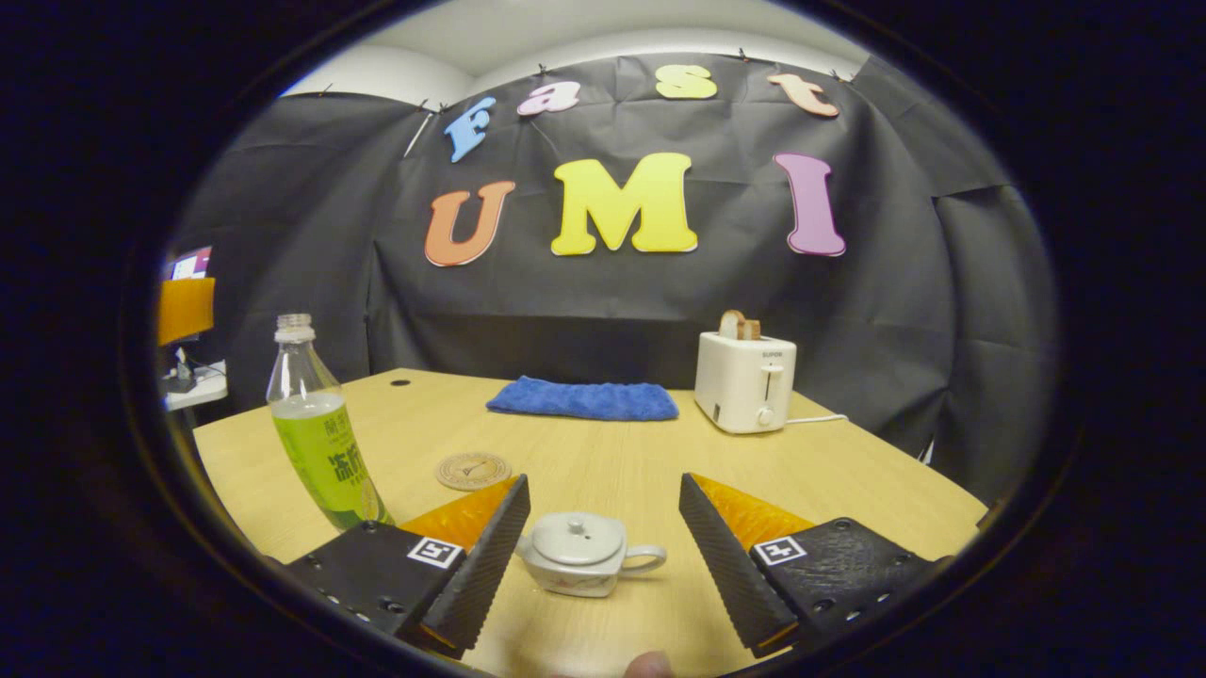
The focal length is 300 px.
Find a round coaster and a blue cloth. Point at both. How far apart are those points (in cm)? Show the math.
Round coaster: pixel (475, 469), depth ≈ 31.0 cm
Blue cloth: pixel (533, 396), depth ≈ 57.8 cm
Gap across the image ≈ 5.7 cm
Depth gap = 57.8 - 31.0 = 26.8 cm
Distance = √(gap across the image² + depth gap²) = √(5.7² + 26.8²) = 27.4 cm
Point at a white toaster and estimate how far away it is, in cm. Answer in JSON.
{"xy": [747, 365], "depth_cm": 41.6}
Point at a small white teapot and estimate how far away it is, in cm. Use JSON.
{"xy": [576, 554], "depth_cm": 12.4}
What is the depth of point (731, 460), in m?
0.349
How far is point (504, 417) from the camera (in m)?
0.500
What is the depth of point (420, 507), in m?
0.215
